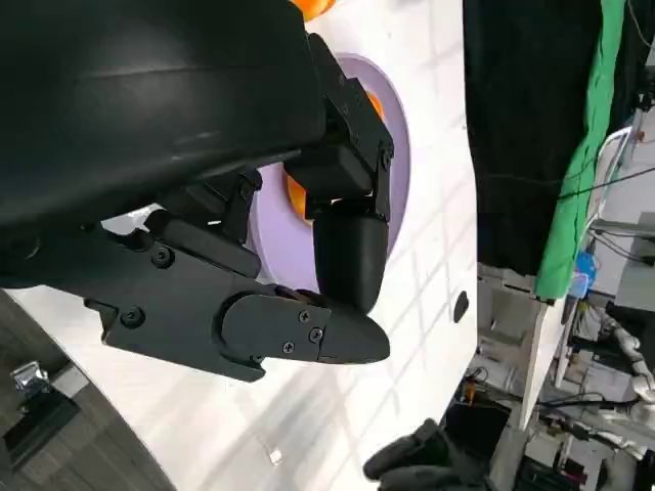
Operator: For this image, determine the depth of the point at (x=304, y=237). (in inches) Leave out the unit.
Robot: 12.7
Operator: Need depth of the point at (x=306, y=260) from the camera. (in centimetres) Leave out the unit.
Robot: 32.8
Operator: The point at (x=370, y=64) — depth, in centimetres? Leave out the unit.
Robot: 31.6
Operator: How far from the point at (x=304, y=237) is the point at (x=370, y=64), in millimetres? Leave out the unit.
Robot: 146
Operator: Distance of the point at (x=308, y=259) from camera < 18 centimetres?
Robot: No
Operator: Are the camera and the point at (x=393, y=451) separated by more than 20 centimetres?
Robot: Yes
